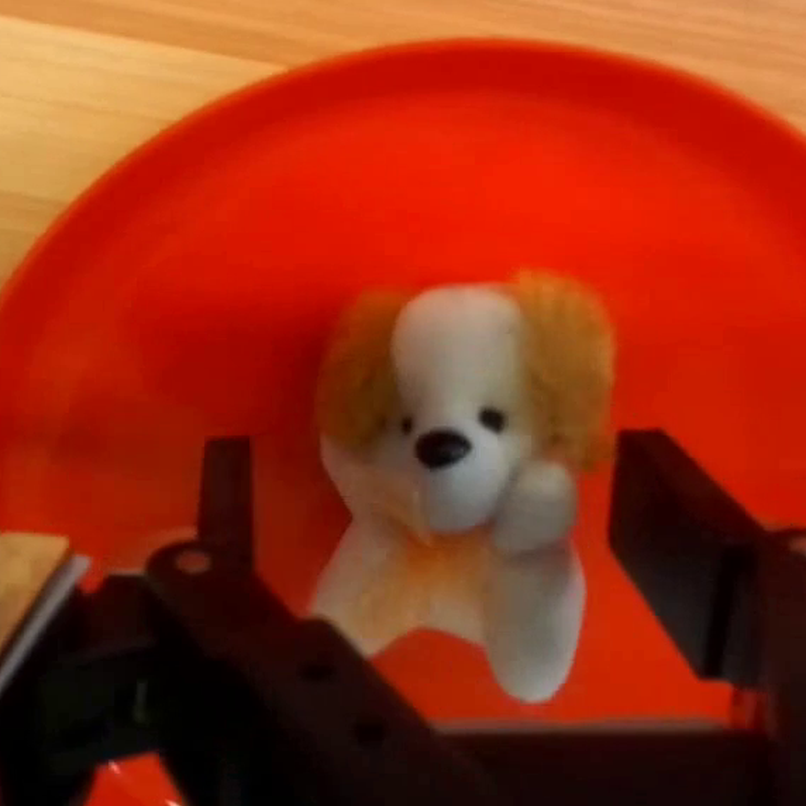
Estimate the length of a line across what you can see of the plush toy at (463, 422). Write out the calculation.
True size ~ 6.5 cm
Opposite edges: (453, 635), (470, 283)
Size in pixels = sqrt((470 - 453)**2 + (635 - 283)**2) = 352 px
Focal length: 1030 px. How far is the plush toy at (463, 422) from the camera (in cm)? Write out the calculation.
Depth = focal length * true size / size in pixels = 1030 * 6.5 / 352 = 19.0 cm
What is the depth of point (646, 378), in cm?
19.1
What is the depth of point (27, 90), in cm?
18.4
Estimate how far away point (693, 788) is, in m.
0.090
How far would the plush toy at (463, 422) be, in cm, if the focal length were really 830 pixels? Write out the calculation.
Depth = focal length * true size / size in pixels = 830 * 6.5 / 352 = 15.3 cm
